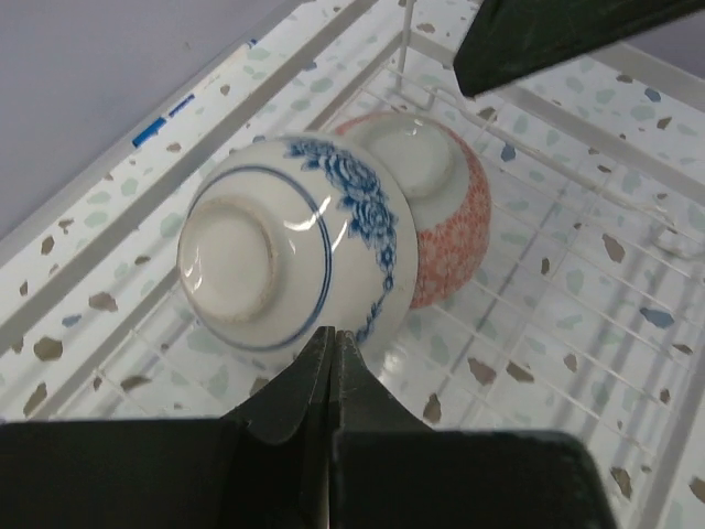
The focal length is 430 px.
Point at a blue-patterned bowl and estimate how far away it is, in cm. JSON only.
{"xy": [297, 243], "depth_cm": 15.7}
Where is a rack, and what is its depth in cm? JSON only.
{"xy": [574, 333], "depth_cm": 27.6}
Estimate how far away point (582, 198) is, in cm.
31.6
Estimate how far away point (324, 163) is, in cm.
16.9
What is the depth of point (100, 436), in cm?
3.3
